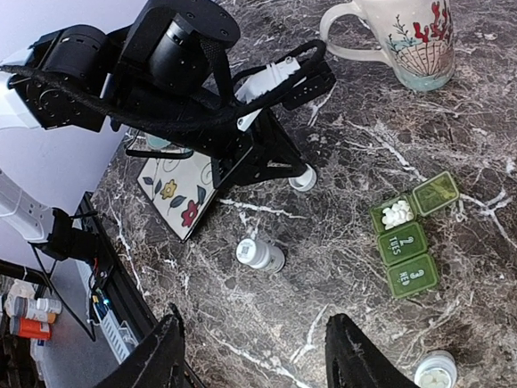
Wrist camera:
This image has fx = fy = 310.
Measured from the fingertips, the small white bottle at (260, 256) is 0.201 metres away.
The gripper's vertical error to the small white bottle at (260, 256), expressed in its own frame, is 0.111 metres down.
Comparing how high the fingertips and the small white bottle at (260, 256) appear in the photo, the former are lower.
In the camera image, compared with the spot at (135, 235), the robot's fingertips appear lower.
